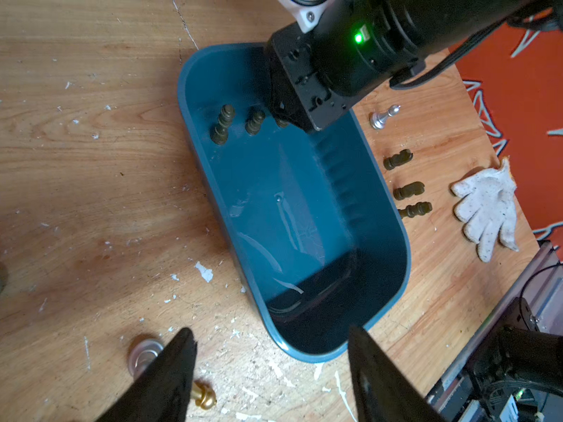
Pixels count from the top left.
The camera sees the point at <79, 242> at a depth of 172 mm.
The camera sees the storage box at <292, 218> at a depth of 259 mm.
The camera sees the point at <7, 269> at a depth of 151 mm.
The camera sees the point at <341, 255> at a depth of 278 mm.
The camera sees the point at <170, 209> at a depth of 206 mm.
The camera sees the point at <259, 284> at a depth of 228 mm.
